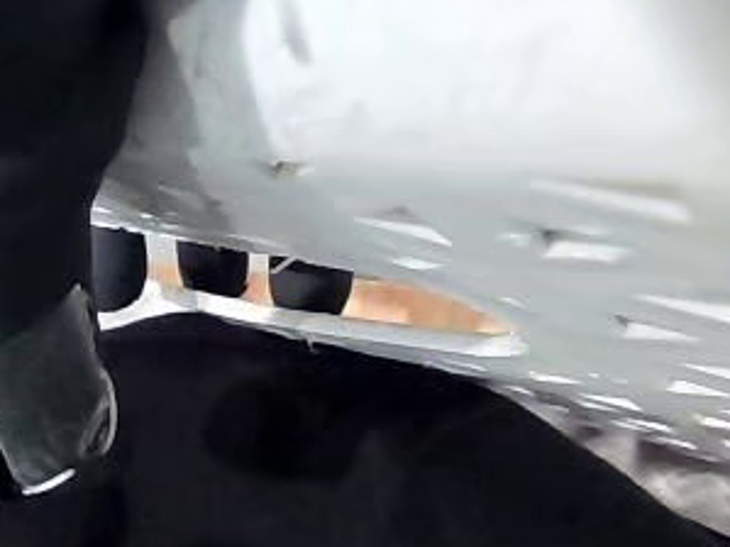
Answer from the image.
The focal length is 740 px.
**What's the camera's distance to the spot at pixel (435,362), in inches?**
5.0 inches

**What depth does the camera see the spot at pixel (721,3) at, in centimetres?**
4.4 centimetres

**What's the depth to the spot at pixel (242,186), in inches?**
3.0 inches

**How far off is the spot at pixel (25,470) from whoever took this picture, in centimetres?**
8.0 centimetres

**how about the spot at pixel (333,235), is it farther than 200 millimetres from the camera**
No

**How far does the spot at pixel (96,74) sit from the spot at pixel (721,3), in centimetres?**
4.3 centimetres

